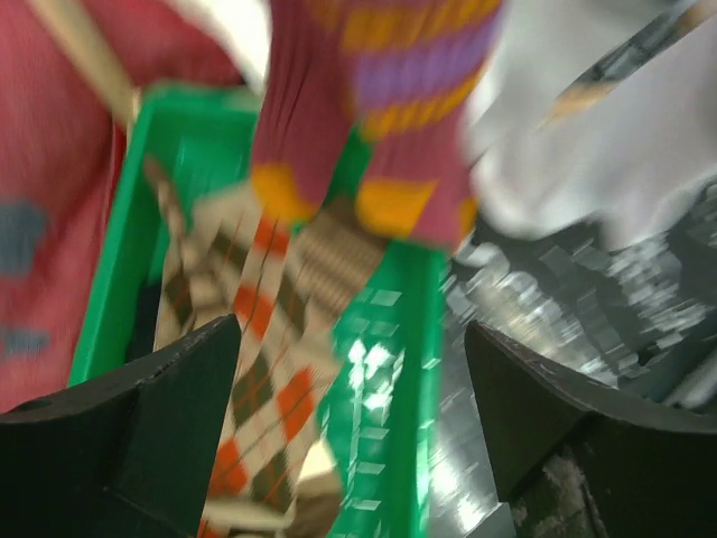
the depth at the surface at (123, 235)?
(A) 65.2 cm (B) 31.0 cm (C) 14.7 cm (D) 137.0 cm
B
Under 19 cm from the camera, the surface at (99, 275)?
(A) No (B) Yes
A
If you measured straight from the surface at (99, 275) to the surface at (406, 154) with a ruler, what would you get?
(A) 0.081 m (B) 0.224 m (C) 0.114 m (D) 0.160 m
B
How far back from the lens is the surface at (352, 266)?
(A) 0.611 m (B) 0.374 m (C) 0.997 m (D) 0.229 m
B
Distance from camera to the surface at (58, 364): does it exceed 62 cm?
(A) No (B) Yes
A
